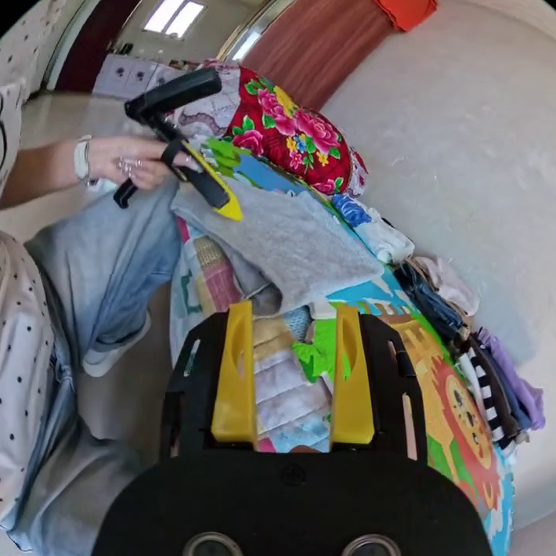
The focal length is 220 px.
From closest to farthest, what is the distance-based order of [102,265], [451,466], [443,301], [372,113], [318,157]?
[451,466] < [102,265] < [443,301] < [318,157] < [372,113]

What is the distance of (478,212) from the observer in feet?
2.497

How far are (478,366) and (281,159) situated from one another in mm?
1021

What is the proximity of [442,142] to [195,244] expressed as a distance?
1317mm

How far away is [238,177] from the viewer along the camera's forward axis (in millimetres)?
517

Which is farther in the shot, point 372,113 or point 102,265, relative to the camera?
point 372,113

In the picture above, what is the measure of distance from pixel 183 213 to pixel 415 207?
111.1 cm

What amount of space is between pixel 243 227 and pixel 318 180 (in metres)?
0.771

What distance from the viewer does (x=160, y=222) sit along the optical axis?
1.385ft

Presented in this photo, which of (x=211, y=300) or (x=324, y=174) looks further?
(x=324, y=174)

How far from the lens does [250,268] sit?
0.926 feet

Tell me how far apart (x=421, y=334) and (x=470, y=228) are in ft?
2.429

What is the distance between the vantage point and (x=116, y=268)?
0.345m

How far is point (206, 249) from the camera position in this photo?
0.343m

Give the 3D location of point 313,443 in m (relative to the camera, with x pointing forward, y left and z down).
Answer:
(0.176, -0.034, 0.162)

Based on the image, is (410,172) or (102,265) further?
(410,172)

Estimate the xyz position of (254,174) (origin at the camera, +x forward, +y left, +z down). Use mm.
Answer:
(596, 70, -295)

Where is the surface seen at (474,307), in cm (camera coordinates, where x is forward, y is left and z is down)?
(68.0, -80.7, 9.5)

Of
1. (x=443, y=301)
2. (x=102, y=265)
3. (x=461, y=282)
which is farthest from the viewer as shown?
(x=461, y=282)

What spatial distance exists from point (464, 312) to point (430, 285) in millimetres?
153

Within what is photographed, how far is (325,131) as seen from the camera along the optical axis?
1.003m

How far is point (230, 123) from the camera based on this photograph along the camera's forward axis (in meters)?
0.645

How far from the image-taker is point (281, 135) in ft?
2.580
